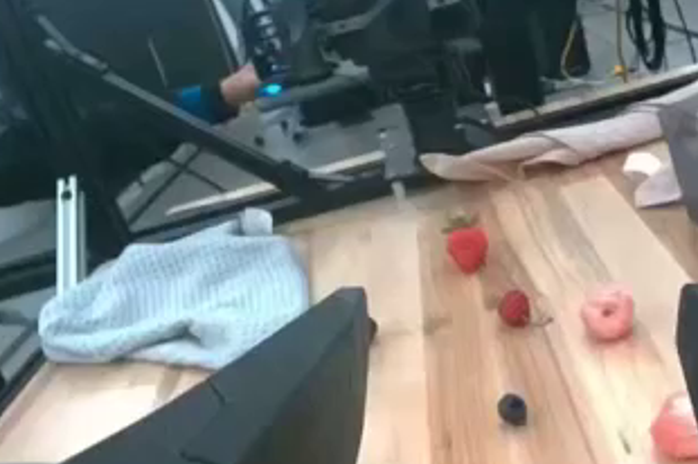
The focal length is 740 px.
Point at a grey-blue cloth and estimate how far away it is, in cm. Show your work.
Pixel: (190, 298)
Endpoints: (44, 345), (299, 270)
Span in pixels = sqrt((299 - 44)^2 + (345 - 270)^2) = 266 px
Physical span: about 20.4 cm
Depth = focal length * physical span / span in pixels = 740 * 20.4 / 266 = 56.8 cm
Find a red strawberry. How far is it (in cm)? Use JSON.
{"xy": [464, 239], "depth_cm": 55.4}
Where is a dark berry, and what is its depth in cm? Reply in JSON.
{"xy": [509, 406], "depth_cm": 37.7}
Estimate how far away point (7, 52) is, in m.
0.683
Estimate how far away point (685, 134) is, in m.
0.530
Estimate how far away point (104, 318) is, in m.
0.590
